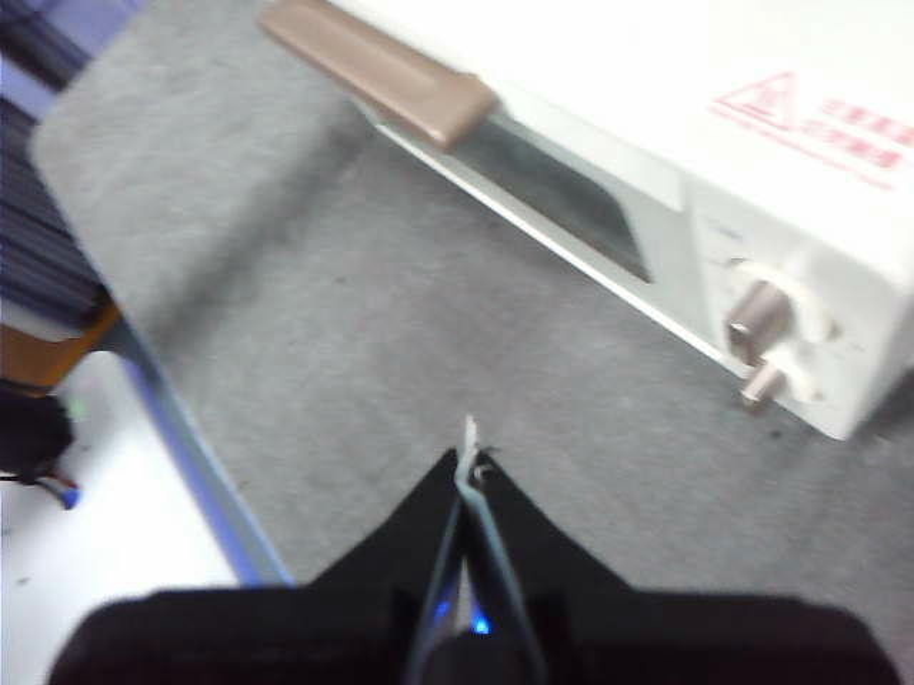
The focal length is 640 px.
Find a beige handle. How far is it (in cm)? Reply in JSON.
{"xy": [436, 100], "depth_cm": 22.7}
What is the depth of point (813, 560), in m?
0.302
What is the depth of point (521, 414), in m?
0.380
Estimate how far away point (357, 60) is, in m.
0.249
